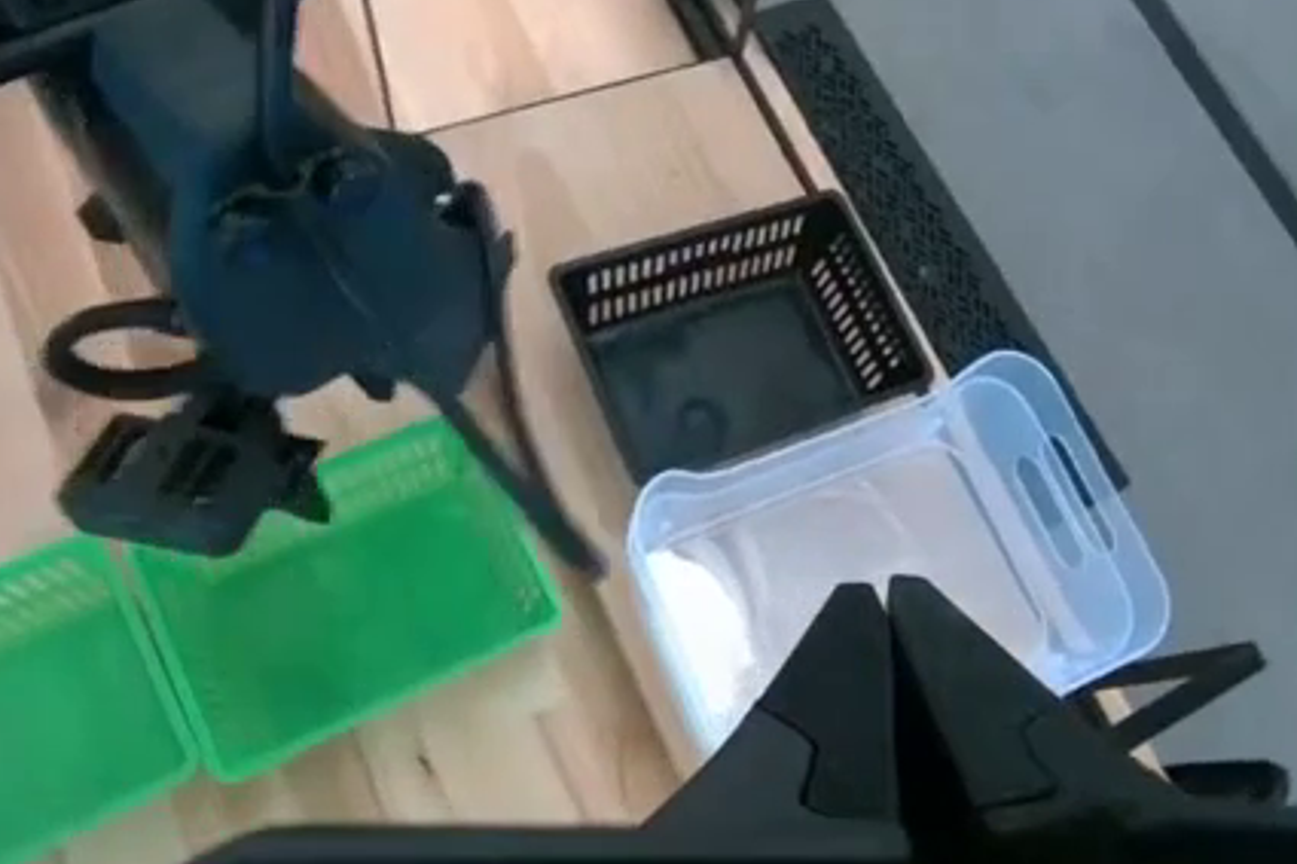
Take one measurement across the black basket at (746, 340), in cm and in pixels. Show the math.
Actual span ~ 15.5 cm
Edges: (593, 381), (884, 279)
Span in the image = sqrt((884 - 593)**2 + (381 - 279)**2) = 308 px
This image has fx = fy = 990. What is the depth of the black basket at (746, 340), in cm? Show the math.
Depth = focal length * actual span / span in the image = 990 * 15.5 / 308 = 49.8 cm
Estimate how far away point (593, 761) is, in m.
0.478
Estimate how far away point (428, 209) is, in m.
0.258
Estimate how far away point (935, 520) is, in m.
0.500
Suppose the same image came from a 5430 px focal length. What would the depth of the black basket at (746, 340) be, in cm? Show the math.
Depth = focal length * actual span / span in the image = 5430 * 15.5 / 308 = 273.3 cm
